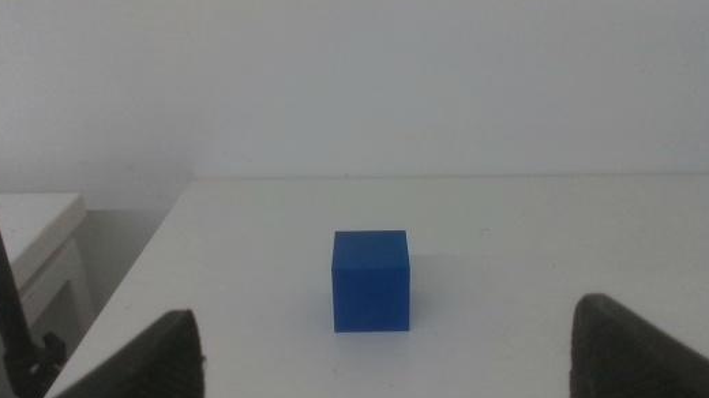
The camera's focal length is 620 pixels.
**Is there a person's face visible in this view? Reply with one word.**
No

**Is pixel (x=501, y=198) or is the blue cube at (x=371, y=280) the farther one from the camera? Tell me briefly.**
Pixel (x=501, y=198) is further.

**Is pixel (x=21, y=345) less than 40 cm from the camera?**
nope

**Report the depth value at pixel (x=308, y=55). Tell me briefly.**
It's about 60.0 cm away.

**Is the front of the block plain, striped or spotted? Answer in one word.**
Plain

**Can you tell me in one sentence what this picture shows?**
A plain blue cube sits on a white tabletop in front of a pale wall, with dark blurry gripper fingers at the lower edges.

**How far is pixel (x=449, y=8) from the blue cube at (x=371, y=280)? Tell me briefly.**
Approximately 29.9 cm.

